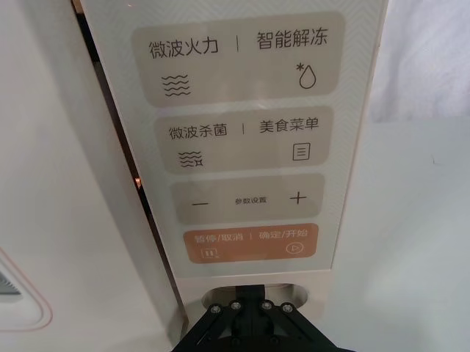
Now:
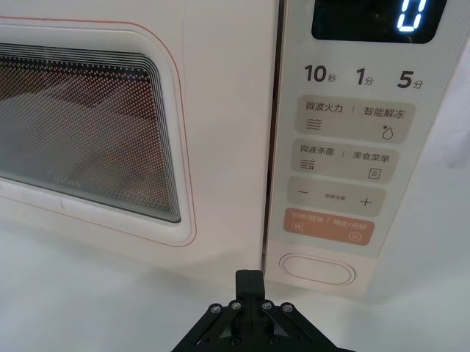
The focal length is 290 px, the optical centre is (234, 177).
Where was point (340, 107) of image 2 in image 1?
[213, 42]
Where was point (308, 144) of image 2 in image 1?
[180, 125]
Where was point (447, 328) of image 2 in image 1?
[424, 318]
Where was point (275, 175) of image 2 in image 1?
[146, 188]
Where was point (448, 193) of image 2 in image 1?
[383, 150]
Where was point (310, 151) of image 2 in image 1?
[187, 136]
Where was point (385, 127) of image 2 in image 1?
[300, 66]
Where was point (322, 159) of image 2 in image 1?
[211, 145]
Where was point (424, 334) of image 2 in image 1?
[403, 336]
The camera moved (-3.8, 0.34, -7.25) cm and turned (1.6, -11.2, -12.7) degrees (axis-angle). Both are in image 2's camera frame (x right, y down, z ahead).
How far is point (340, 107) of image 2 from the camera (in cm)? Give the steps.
Match in image 1: (213, 42)
Lens distortion: small
Corrected for the turn = (213, 42) rotated by (-1.6, 11.2, 12.7) degrees = (299, 55)
Parallax in y = 55 - 107 = -52 px
Pixels from centre = 55 - 177 = -122 px
Depth = (focal length * move down - pixels from centre * move ahead) / parallax = (290 * 0.34 - (-122) * (-7.25)) / (-52) = (98.6 - 884.5) / (-52) = -785.9 / (-52) = 15.1 cm
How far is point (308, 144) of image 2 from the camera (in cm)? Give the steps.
Match in image 1: (180, 125)
Lens distortion: small
Corrected for the turn = (180, 125) rotated by (-1.6, 11.2, 12.7) degrees = (249, 130)
Parallax in x = 249 - 308 = -59 px
Pixels from centre = 249 - 234 = 15 px
Depth = (focal length * move right - pixels from centre * move ahead) / parallax = (290 * (-3.8) - 15 * (-7.25)) / (-59) = (-1102 - (-108.75)) / (-59) = -993.25 / (-59) = 16.8 cm
